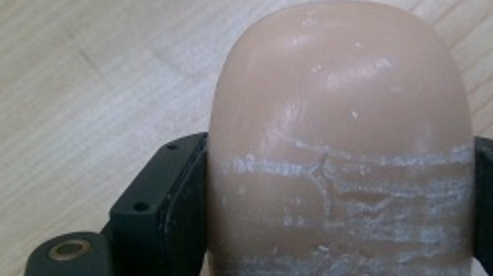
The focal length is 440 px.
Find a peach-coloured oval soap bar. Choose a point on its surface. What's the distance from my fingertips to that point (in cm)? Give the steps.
Where the fingertips would meet: pixel (332, 185), depth: about 11.2 cm
Peach-coloured oval soap bar: pixel (341, 155), depth: about 7.4 cm
Forward = object depth - fingertip depth = 7.4 - 11.2 = -3.8 cm
Right of the fingertips: about -0.2 cm
Down from the fingertips: about -0.7 cm
Straight-line distance = sqrt(forward^2 + right^2 + down^2) = sqrt((-3.8)^2 + (-0.2)^2 + (-0.7)^2) = 3.9 cm
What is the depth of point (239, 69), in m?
0.08
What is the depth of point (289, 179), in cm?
7.5
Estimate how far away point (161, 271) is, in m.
0.07
